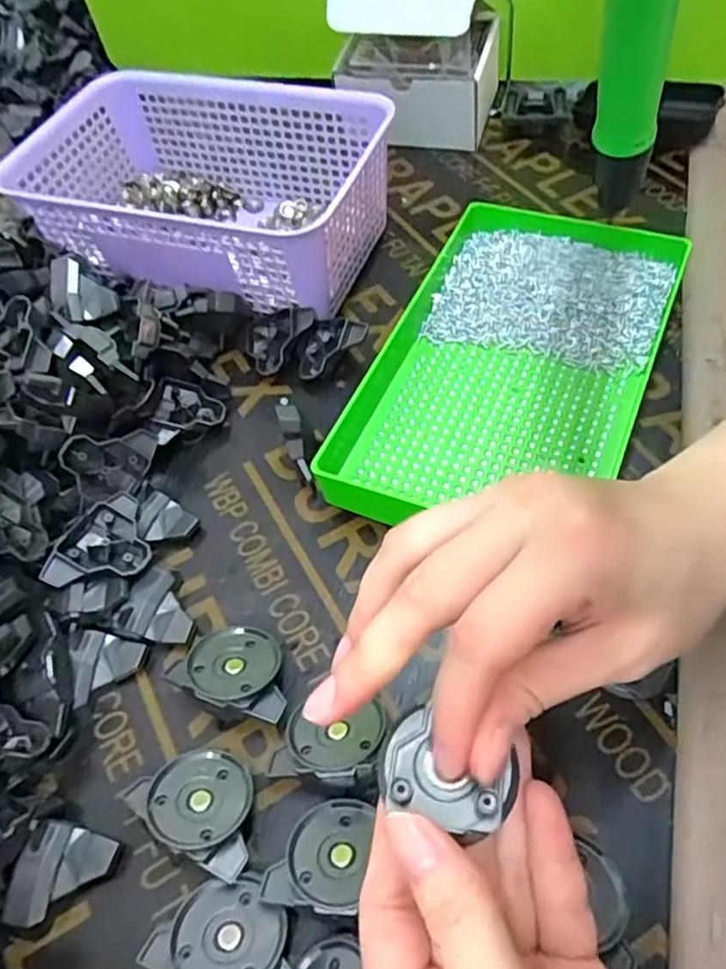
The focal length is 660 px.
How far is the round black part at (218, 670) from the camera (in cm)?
31.3
